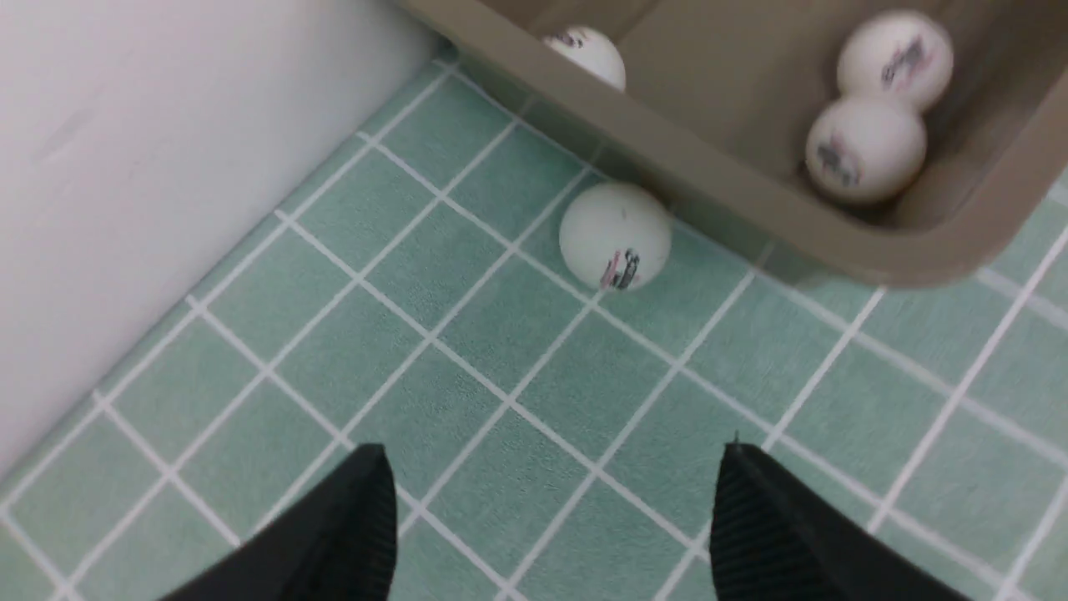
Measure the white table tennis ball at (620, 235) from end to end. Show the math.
Actual span ≈ 4.4 cm
Endpoints: (559, 231), (671, 240)
Span in the image = sqrt((671 - 559)^2 + (240 - 231)^2) = 112 px
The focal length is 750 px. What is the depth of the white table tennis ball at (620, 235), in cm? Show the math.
Depth = focal length * actual span / span in the image = 750 * 4.4 / 112 = 29.5 cm
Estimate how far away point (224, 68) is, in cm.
26.1
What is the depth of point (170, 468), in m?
0.291
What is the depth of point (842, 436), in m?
0.278
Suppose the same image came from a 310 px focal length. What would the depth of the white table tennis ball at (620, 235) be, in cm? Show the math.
Depth = focal length * actual span / span in the image = 310 * 4.4 / 112 = 12.2 cm
